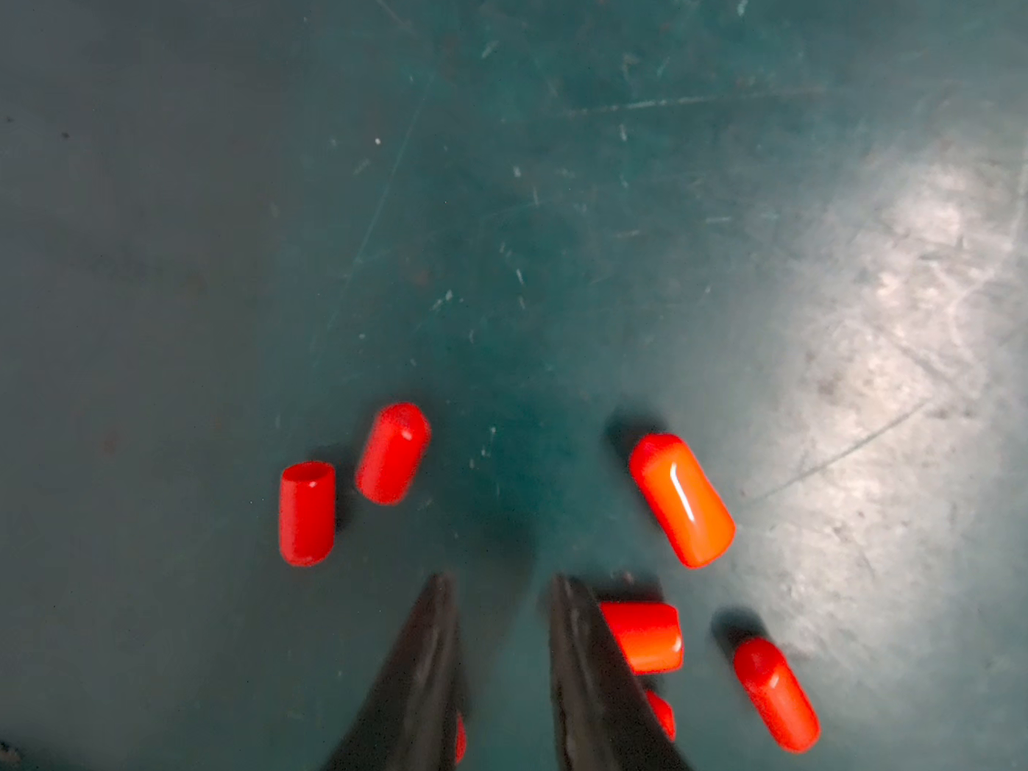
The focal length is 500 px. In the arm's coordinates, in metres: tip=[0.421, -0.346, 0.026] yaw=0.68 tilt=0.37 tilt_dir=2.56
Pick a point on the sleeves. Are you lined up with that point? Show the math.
Sleeves: at (681, 500)
Where the gripper would land: (514, 578)
Offset right in the picture ≈ 0.032 m
Offset up in the picture ≈ 0.020 m
Picture right, in the arm's axes = (cos(yaw), sin(yaw)) = (cos(0.68), sin(0.68)) = (0.778, 0.629)
Picture up, in the arm's axes = (-sin(yaw), cos(yaw)) = (-0.629, 0.778)
Move = offset right × picture right + offset up × picture up = 0.032 × (0.778, 0.629) + 0.020 × (-0.629, 0.778) = (0.012, 0.036) m
Target = tip + move = (0.421, -0.346) + (0.012, 0.036) = (0.433, -0.310) m
Distance to move = √(0.012² + 0.036²) = 0.038 m
Lined up (within 0.02 m)? 0.038 ≥ 0.02, so no
